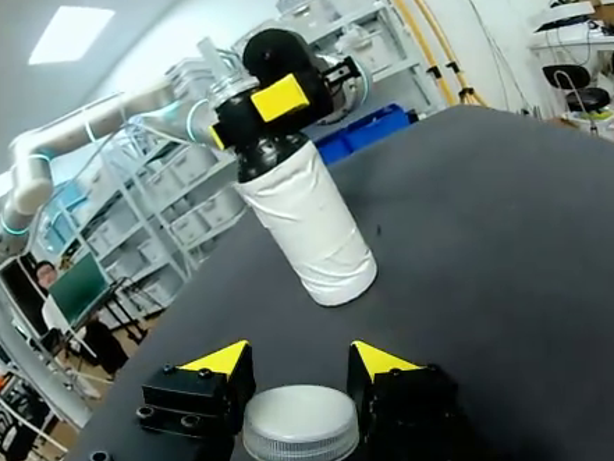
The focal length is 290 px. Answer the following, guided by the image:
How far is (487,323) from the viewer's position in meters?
0.136

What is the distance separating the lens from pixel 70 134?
1.685ft

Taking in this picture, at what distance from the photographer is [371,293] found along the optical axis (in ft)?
0.744

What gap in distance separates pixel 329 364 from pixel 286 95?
186 mm

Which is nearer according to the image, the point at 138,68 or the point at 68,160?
the point at 138,68

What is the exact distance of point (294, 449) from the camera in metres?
0.065

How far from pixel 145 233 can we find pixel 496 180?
10.119 feet

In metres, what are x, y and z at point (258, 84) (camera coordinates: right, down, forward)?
(-0.034, -0.103, 0.187)

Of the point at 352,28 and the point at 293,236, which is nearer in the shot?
the point at 293,236

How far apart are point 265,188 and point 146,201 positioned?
2456 millimetres

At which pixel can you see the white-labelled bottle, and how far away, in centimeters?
[311,229], 20.5 centimeters

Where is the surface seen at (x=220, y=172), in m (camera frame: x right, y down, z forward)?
(-0.719, -0.493, 2.353)

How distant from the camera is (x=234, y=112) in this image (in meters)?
0.183

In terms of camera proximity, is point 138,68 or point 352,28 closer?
point 352,28

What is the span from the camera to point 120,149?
7.568ft

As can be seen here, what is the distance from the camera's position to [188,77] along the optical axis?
5.613ft

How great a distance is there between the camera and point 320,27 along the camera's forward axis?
1.543m

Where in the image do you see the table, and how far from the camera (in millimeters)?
(520,234), 177 millimeters

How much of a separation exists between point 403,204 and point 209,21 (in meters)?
2.620
